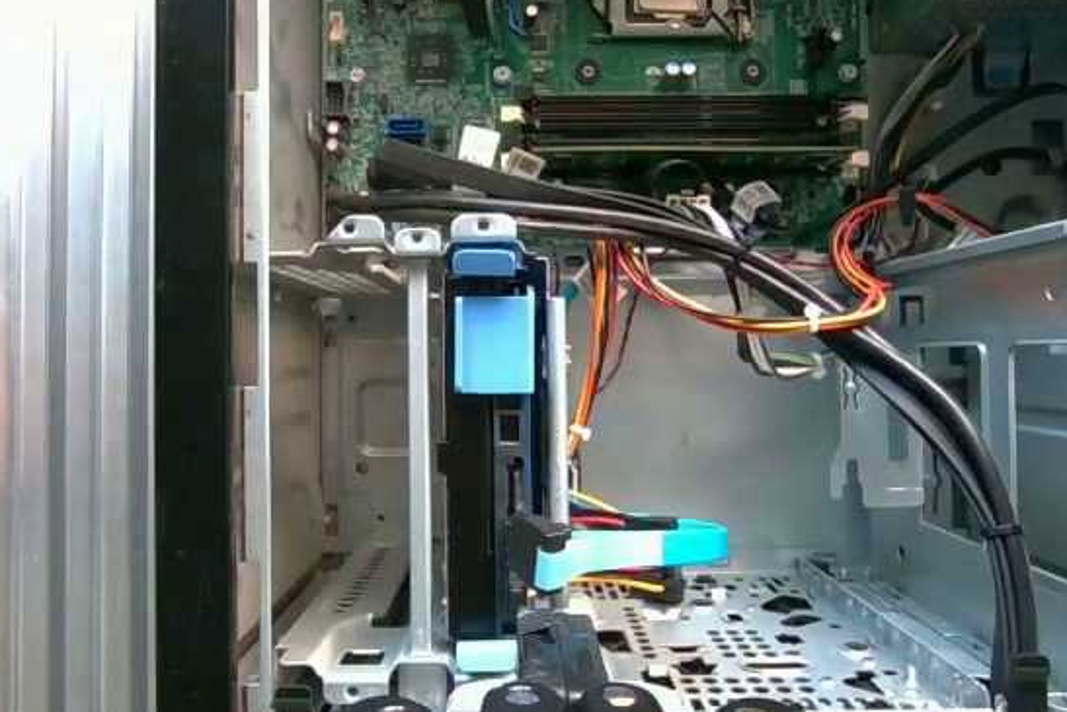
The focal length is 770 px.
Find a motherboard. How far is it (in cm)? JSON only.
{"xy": [646, 20], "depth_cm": 34.5}
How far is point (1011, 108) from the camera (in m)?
0.356
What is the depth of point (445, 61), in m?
0.349
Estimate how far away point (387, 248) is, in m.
0.213
